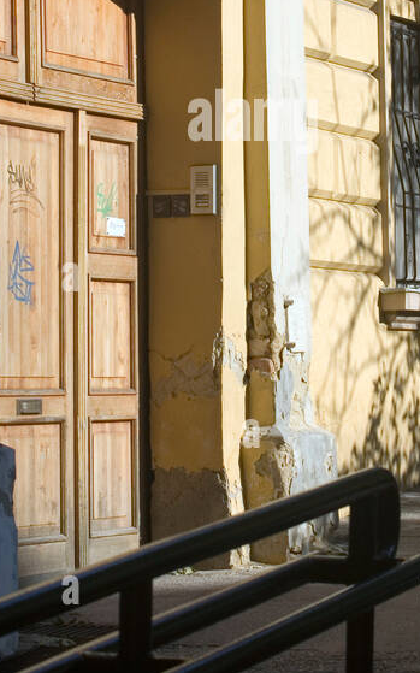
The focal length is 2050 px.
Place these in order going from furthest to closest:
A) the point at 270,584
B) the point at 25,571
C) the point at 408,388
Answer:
the point at 408,388, the point at 25,571, the point at 270,584

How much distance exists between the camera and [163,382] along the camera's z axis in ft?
32.4

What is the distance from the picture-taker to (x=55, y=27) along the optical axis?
9.23 metres

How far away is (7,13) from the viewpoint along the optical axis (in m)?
8.86

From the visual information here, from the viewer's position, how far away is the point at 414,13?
11921 millimetres

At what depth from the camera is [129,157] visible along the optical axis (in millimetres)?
9794

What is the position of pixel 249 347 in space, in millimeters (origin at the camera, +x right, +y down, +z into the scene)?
(192, 51, 9930)

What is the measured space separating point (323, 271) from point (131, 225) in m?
1.26

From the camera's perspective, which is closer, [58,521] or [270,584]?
[270,584]

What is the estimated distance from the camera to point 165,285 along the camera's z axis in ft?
32.5

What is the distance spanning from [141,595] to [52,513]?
594 cm

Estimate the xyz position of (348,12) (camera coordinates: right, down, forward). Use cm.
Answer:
(76, -177, 1110)

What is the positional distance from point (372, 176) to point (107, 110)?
2.21 m

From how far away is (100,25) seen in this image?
31.4 feet

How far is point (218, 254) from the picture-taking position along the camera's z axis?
9.74 metres

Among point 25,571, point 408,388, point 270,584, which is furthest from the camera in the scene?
point 408,388

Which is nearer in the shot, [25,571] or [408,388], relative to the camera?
[25,571]

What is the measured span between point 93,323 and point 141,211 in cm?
72

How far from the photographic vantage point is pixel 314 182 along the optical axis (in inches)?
416

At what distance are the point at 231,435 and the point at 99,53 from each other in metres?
1.92

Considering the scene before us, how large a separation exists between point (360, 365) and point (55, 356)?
2383mm

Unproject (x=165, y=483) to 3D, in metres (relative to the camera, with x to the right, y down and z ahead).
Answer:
(-0.21, 0.70, 9.86)
